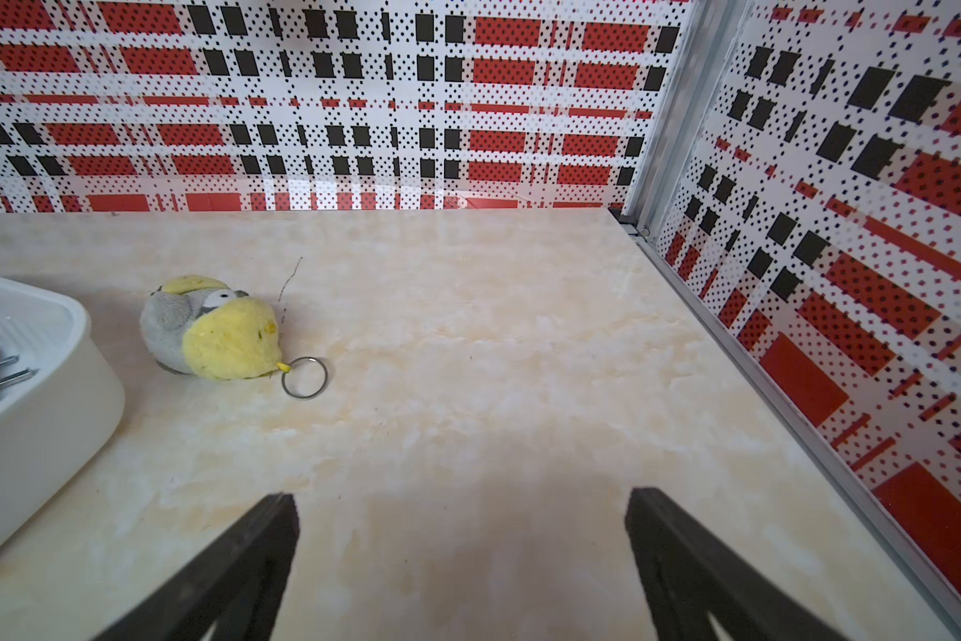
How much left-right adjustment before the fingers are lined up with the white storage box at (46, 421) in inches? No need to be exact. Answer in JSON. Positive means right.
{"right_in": -8}
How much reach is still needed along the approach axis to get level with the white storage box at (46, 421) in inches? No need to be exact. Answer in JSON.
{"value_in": 3}
